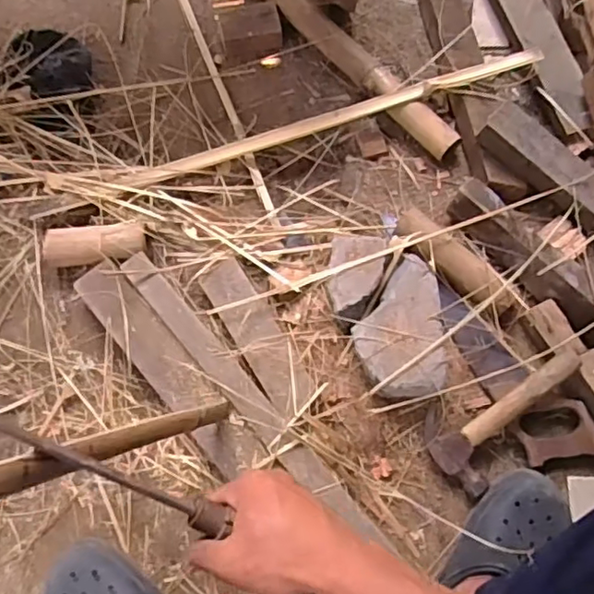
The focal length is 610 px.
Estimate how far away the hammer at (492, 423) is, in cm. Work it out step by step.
Edge pixels: (574, 351), (466, 493)
Real size across the view ≈ 22.3 cm
Size in the image = √((574 − 466)² + (493 − 351)²) = 178 px
Distance from the camera = focal length × real size / size in the image = 610 × 22.3 / 178 = 76.4 cm
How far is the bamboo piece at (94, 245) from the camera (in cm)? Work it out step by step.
Edge pixels: (42, 250), (145, 239)
Real size across the view ≈ 14.4 cm
Size in the image = √((145 − 42)² + (250 − 239)²) = 104 px
Distance from the camera = focal length × real size / size in the image = 610 × 14.4 / 104 = 84.5 cm
